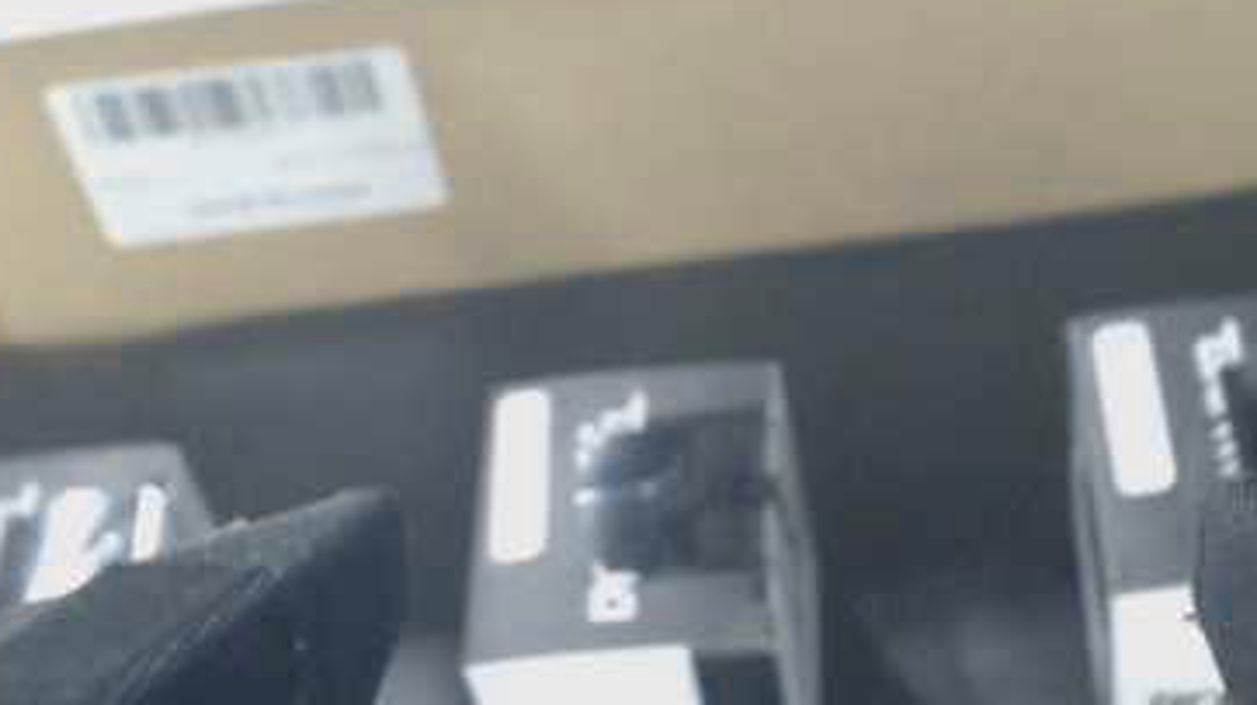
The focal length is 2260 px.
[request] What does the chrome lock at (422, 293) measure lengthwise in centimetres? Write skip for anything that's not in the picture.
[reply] skip
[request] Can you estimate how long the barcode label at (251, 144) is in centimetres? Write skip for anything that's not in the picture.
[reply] 7.2 cm
